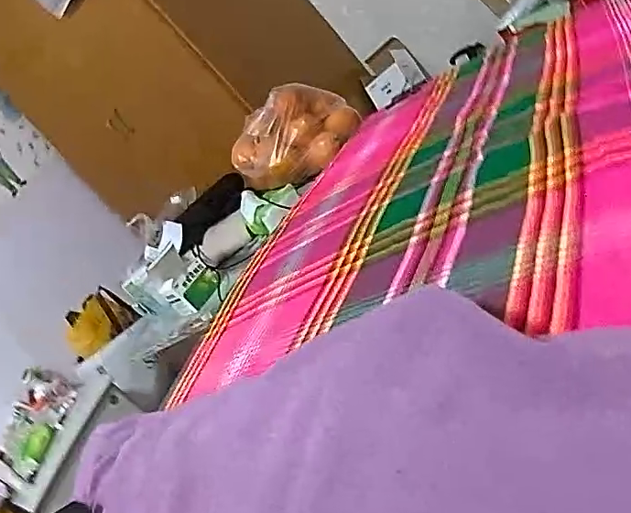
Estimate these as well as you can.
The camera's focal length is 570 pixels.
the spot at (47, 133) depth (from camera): 189 cm
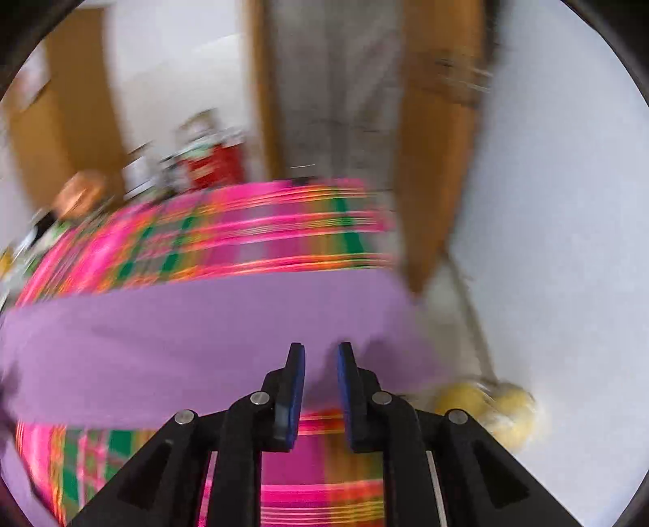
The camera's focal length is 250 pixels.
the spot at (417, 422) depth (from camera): 6 cm
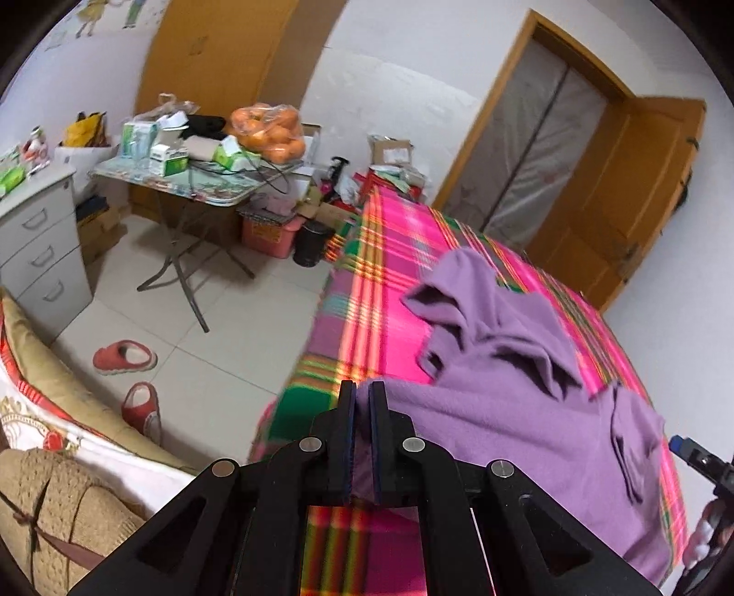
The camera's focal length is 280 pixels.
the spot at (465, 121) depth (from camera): 124 cm
